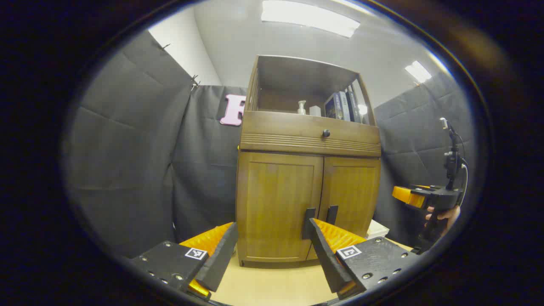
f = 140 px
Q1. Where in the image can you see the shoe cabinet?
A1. (308, 170)

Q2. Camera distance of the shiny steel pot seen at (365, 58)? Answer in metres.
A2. no shiny steel pot visible

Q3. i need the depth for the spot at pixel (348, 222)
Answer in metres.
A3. around 0.336 m

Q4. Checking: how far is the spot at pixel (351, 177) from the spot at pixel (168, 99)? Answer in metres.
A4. around 1.185 m

